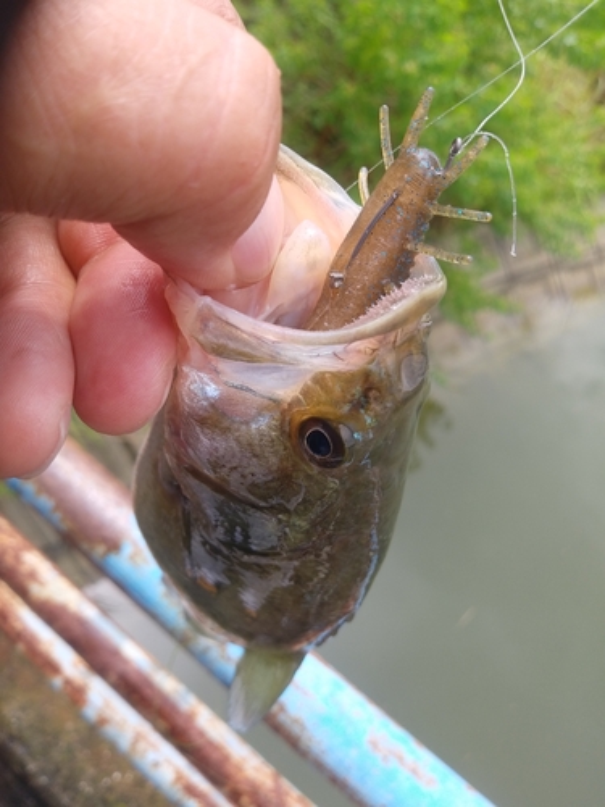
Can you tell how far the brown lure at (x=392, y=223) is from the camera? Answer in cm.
approx. 16.9 cm
